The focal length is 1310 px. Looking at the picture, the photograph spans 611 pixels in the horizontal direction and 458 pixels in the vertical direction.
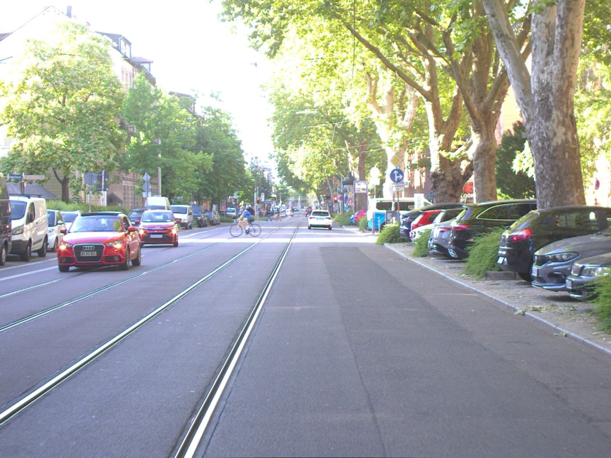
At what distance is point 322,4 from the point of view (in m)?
47.3

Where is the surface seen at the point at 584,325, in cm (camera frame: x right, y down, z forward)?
(357, 122, 1670)

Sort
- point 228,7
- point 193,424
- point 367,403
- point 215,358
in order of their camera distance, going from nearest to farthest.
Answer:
point 193,424, point 367,403, point 215,358, point 228,7

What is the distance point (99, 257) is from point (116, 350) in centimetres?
1820

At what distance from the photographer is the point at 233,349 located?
1406 cm

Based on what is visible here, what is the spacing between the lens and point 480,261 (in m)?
29.2

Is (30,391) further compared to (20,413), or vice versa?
(30,391)

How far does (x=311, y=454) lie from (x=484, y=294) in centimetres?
1593

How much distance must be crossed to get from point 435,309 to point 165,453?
12105 millimetres

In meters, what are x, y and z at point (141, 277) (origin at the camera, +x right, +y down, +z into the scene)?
(-3.54, 1.04, 28.24)

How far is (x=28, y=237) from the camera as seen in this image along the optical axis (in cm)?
4072

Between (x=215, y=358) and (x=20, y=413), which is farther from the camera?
(x=215, y=358)

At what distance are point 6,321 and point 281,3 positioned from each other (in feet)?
84.4

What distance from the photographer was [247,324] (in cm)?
1705

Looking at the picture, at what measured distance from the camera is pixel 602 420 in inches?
378

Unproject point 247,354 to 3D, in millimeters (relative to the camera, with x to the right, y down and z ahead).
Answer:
(-614, 1318, 13789)

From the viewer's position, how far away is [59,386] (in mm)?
11161

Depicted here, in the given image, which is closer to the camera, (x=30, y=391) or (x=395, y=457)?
(x=395, y=457)

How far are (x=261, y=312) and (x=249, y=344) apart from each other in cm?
415

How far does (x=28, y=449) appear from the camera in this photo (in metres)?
8.24

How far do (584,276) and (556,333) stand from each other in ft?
6.49

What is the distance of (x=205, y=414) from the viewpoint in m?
9.87

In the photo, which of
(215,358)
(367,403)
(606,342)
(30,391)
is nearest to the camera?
(367,403)
